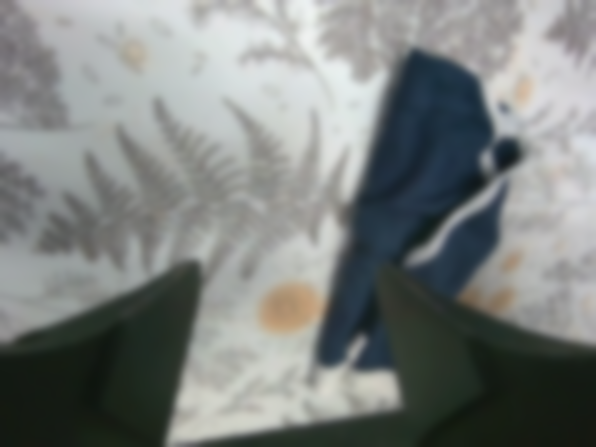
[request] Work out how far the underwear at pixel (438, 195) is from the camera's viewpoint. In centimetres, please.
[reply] 20.8 centimeters
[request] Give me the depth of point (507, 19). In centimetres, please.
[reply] 19.0 centimeters
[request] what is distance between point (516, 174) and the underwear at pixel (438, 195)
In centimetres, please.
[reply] 7.6 centimeters
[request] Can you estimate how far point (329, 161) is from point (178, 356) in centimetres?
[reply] 11.9 centimeters
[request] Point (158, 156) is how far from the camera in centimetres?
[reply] 16.4 centimeters
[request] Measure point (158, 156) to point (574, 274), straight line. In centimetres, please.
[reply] 35.3 centimeters
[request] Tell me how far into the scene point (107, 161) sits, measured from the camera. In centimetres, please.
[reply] 15.8 centimeters
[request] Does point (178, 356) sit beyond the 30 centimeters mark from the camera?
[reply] nope
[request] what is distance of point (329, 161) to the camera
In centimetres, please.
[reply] 19.2 centimeters
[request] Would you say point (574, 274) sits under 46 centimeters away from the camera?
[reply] yep
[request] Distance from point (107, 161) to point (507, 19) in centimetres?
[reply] 21.2 centimeters
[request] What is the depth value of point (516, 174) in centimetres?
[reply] 24.2 centimeters
